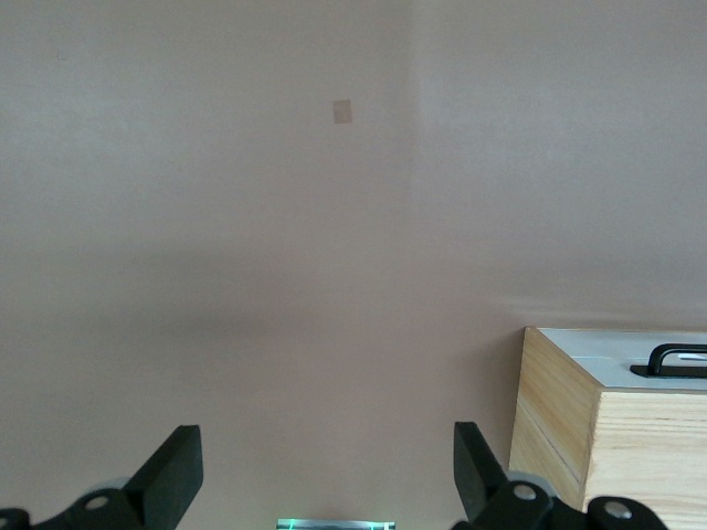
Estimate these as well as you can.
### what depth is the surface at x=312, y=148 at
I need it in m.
0.579 metres

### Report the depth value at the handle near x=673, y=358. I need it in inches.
18.8 inches

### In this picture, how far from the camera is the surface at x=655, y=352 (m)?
0.464 metres

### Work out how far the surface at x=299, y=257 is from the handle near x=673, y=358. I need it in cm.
47.1 centimetres

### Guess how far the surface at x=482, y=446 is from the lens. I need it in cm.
12.9 centimetres

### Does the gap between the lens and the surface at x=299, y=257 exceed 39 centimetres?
yes

